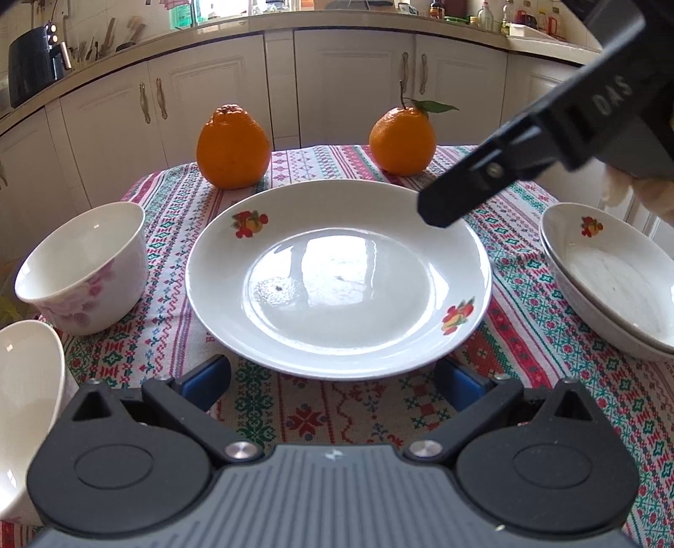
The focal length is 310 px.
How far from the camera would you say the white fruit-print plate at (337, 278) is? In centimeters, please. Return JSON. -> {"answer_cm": 19.7}
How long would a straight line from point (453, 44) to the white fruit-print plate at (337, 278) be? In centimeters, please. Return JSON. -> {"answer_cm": 104.0}
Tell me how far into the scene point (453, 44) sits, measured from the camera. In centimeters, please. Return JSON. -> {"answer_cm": 75.5}
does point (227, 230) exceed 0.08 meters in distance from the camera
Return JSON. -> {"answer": true}
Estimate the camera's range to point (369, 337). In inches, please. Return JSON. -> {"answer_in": 6.5}
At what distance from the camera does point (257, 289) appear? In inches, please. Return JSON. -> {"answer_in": 7.5}
